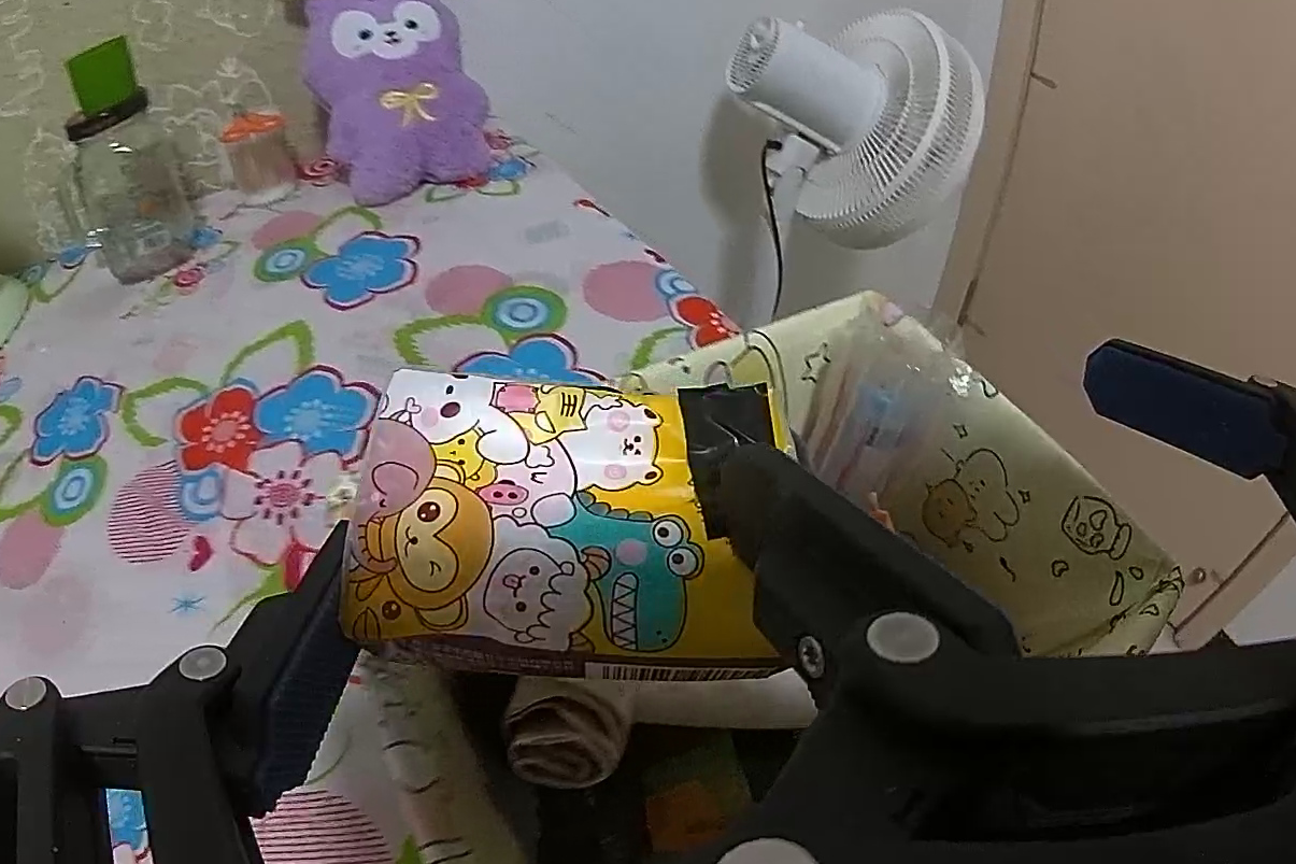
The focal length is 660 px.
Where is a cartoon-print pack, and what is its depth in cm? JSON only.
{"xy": [544, 521], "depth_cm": 10.1}
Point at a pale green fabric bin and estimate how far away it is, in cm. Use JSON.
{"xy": [1051, 500], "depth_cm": 15.9}
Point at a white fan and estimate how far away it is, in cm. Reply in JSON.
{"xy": [874, 130], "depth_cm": 62.2}
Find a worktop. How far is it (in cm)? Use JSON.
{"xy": [158, 424], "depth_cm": 32.4}
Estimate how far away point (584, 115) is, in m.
0.712
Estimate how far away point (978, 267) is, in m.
1.095
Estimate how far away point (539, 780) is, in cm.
12.2
